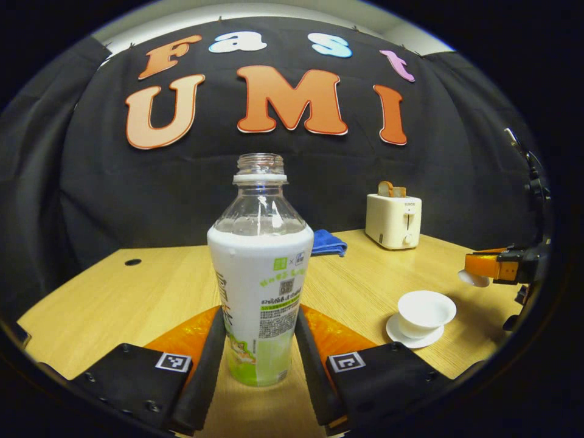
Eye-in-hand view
Input: How far do you reckon the tabletop @ (126, 298) is from the folded blue cloth @ (327, 243)? [cm]
Output: 49.8 cm
Input: The folded blue cloth @ (327, 243) or the spot at (393, 263): which one is nearer the camera?
Output: the spot at (393, 263)
Input: Please report the distance between the lens and the spot at (247, 182). [cm]
Output: 9.2 cm
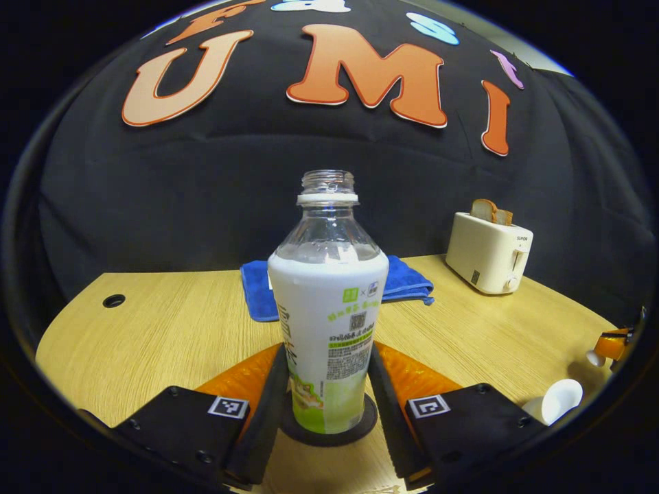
Input: How far do you reckon the spot at (237, 164) is from the spot at (402, 147)? [cm]
Output: 33.4 cm
Input: The spot at (432, 333) or the spot at (402, 147): which one is nearer the camera?
Output: the spot at (432, 333)
Input: Please report the distance between the lens and the spot at (318, 237). [cm]
Output: 9.0 cm
